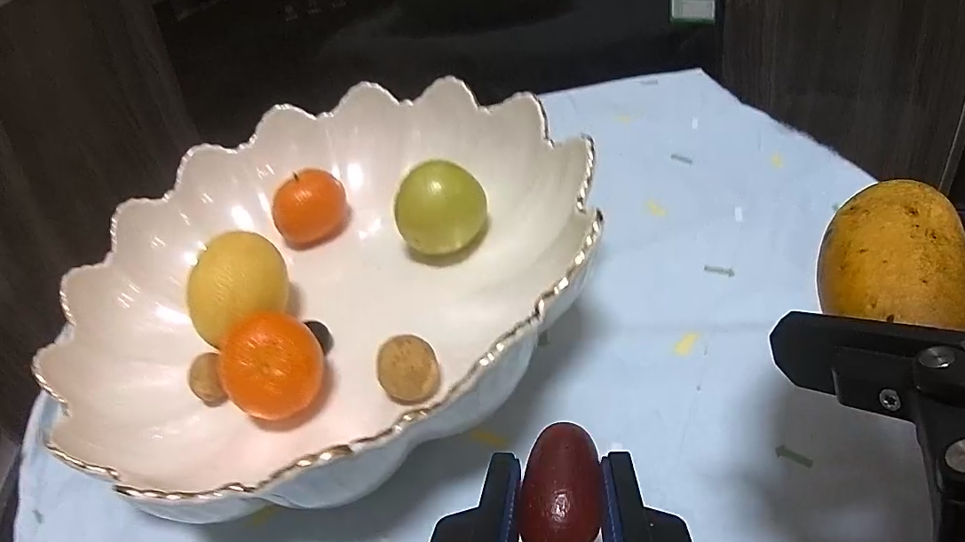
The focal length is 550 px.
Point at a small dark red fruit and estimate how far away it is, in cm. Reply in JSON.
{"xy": [562, 507], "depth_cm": 10.8}
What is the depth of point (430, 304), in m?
0.258
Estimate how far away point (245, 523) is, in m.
0.186
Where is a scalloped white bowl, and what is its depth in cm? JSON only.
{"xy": [566, 277], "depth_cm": 18.0}
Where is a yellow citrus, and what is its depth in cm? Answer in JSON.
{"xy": [237, 281], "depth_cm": 21.4}
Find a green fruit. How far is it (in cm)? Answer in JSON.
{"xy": [442, 208], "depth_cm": 25.5}
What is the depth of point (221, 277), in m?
0.211
